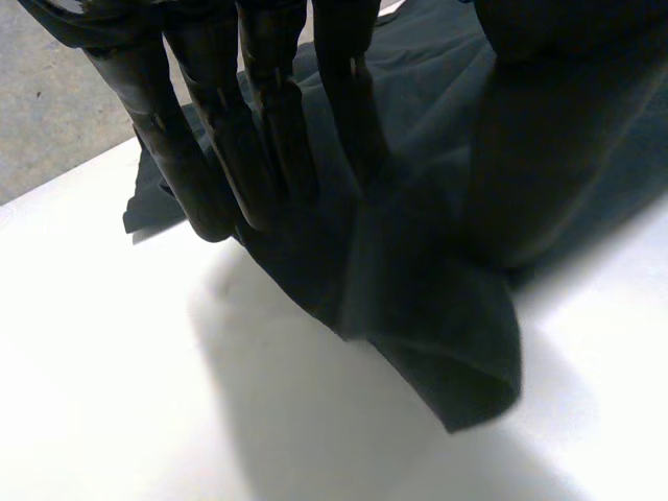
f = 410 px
How far does the camera sit from pixel (201,409) (m)? 0.199
Camera distance of pixel (180,448) (m)? 0.187
Estimate the camera's range to pixel (49,154). (Unit: m) 0.570
